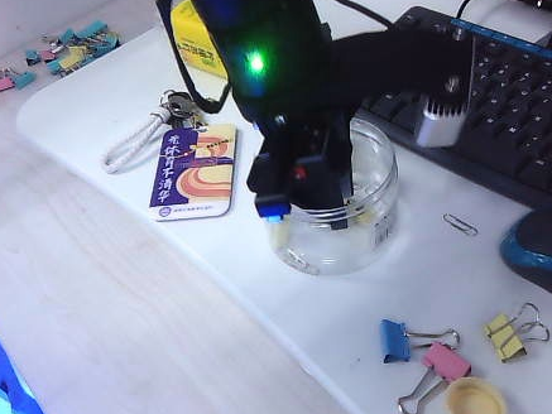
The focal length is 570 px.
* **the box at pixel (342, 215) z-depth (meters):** 0.36
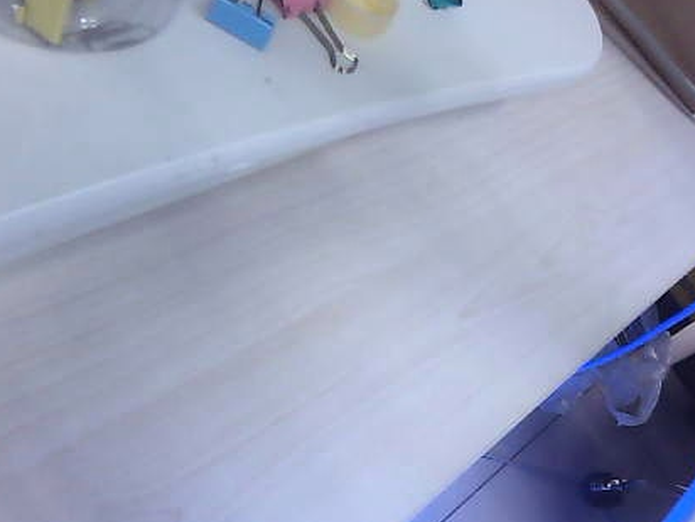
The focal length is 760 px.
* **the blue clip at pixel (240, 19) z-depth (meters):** 0.31
